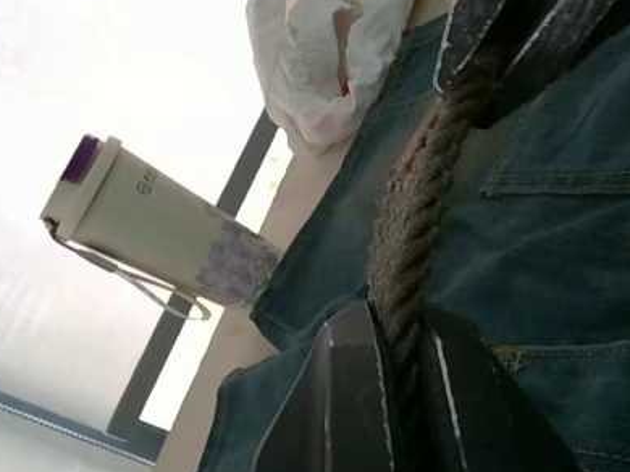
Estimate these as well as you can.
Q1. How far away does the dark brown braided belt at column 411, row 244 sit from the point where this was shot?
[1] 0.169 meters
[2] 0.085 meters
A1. [2] 0.085 meters

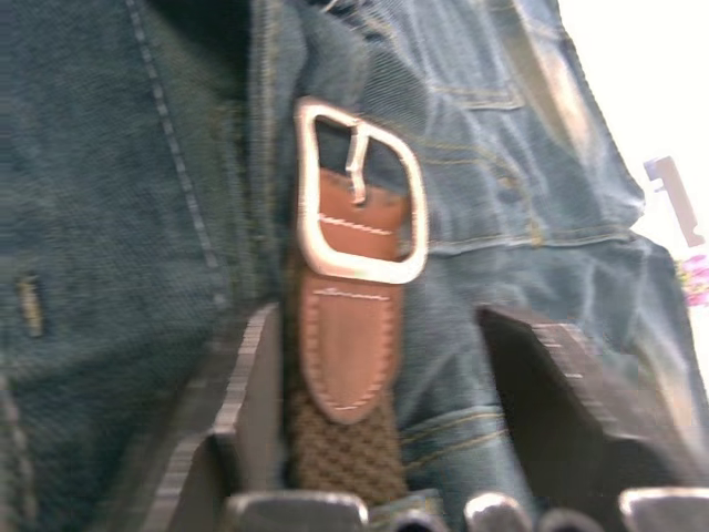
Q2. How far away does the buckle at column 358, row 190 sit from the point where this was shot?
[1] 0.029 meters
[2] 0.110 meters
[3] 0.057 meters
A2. [2] 0.110 meters

